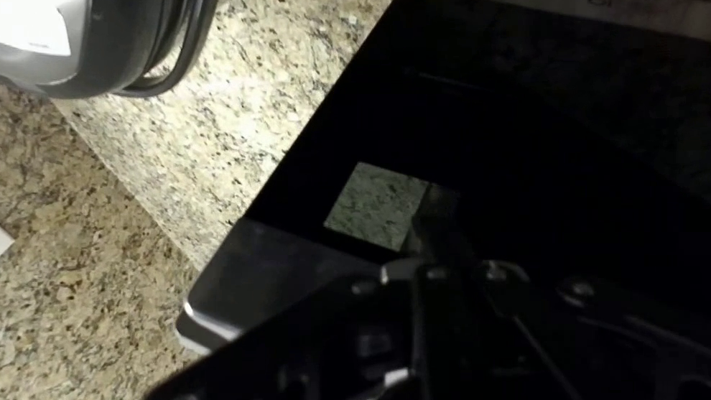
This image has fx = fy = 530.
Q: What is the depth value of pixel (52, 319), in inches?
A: 25.3in
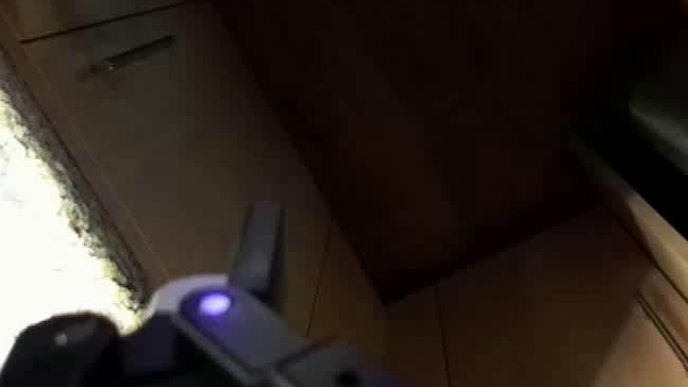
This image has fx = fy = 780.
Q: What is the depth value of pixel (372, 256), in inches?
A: 56.7in
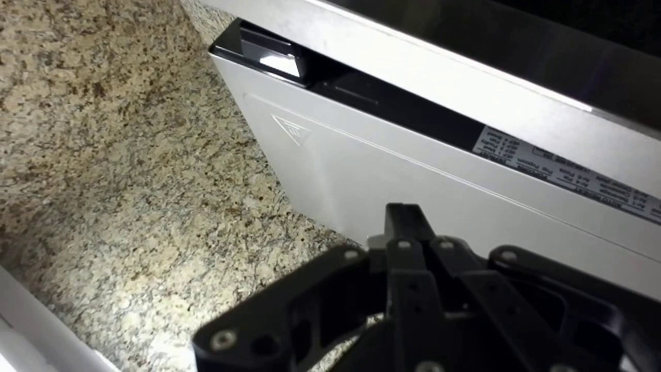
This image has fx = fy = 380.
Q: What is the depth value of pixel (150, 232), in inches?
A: 25.0in
